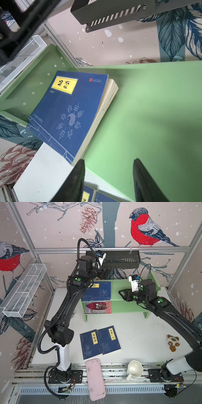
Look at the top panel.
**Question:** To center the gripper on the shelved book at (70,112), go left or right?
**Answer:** left

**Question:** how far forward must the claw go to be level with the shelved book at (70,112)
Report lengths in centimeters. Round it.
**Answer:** around 11 centimeters

